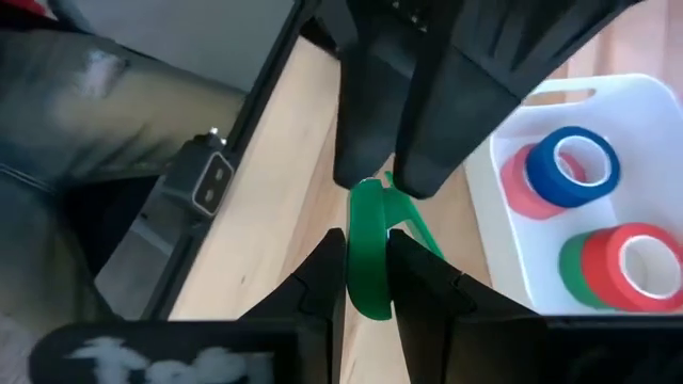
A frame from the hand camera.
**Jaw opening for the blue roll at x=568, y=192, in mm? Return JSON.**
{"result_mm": 65}

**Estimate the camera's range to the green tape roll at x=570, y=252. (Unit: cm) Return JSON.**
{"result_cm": 27.4}

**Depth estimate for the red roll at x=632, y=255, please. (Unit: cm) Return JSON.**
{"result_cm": 24.3}

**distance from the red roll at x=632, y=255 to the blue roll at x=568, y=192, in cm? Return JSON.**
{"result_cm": 6.0}

